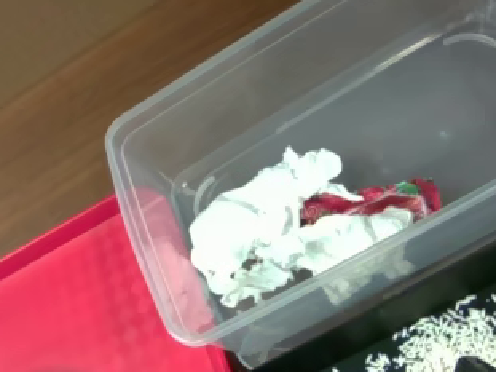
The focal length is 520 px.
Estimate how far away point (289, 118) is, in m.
0.439
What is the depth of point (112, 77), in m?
0.571
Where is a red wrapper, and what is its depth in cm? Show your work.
Location: (415, 197)
Opposite edges: (303, 204), (440, 198)
Apparent size = sqrt((440 - 303)^2 + (204 - 198)^2) = 137 px
True size ≈ 9.1 cm
Distance from the camera = focal length * true size / apparent size = 520 * 9.1 / 137 = 34.5 cm
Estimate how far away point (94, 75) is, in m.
0.586
